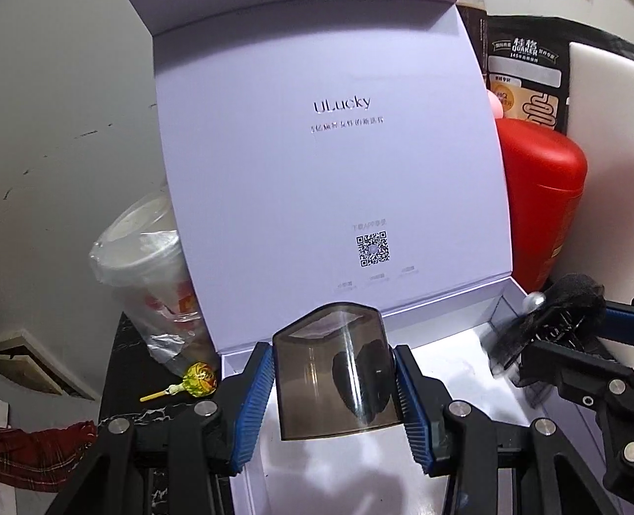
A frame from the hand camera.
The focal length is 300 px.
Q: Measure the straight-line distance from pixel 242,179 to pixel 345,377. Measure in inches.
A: Best guess: 4.9 in.
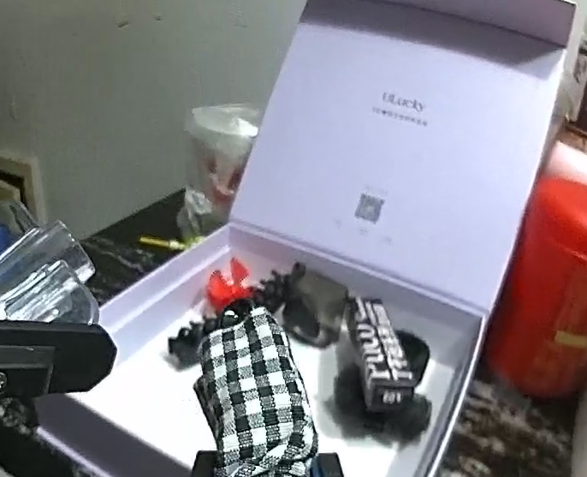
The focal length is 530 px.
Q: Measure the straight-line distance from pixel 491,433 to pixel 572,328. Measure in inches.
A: Best guess: 3.8 in.
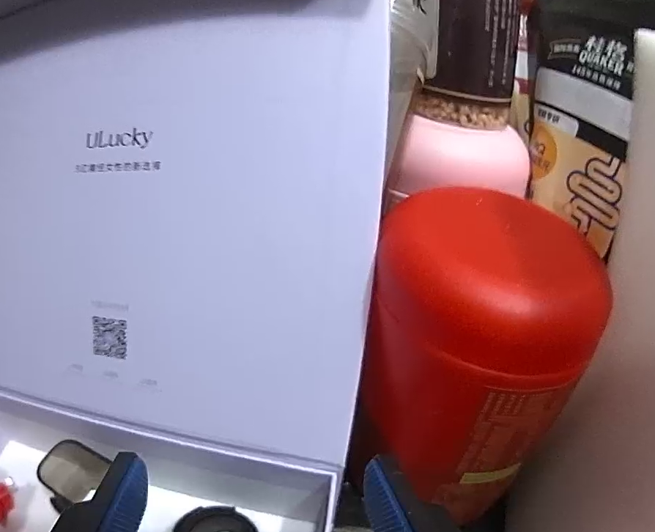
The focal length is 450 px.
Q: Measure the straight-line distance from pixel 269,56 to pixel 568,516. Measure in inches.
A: Best guess: 8.8 in.
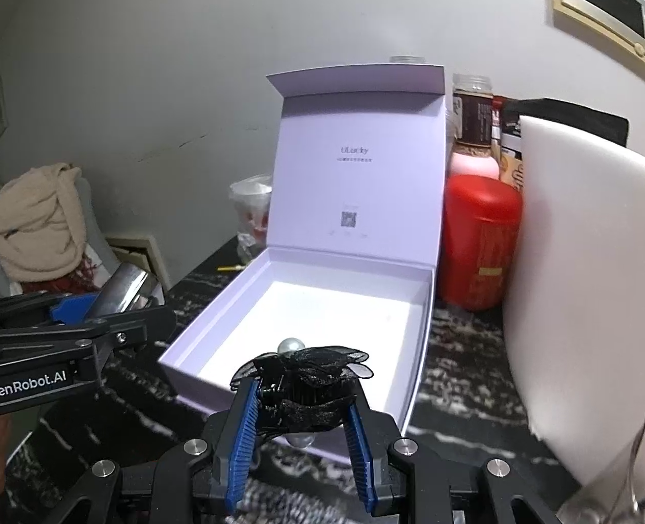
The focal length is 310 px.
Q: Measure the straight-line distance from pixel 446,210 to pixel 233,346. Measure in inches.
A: Best guess: 11.6 in.
